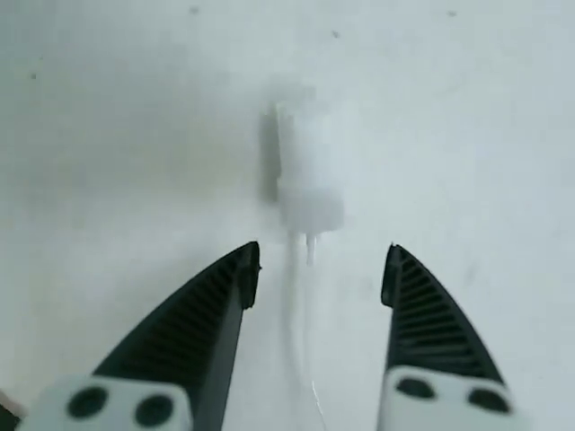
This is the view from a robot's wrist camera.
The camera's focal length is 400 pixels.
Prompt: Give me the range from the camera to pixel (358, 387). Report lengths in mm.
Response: Roughly 188 mm.

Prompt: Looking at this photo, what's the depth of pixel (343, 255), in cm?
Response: Roughly 16.6 cm.

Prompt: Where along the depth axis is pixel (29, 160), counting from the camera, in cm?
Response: Roughly 14.2 cm.

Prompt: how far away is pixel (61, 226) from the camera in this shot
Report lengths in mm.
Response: Roughly 151 mm.

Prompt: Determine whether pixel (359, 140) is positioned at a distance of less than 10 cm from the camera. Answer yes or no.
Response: No.

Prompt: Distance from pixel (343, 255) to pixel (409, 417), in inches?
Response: Roughly 3.8 in.

